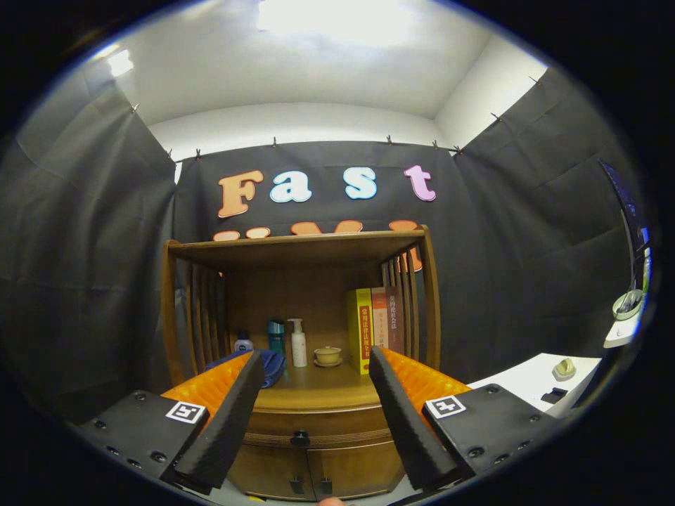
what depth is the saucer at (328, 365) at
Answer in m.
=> Around 0.632 m.
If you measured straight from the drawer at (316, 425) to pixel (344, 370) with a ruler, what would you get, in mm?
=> Around 291 mm.
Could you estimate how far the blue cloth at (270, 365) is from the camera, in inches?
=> Around 20.1 in.
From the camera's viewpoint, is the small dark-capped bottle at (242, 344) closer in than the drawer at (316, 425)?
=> Nope.
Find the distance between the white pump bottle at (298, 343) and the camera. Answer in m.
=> Around 0.667 m.
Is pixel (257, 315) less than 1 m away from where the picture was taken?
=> Yep.
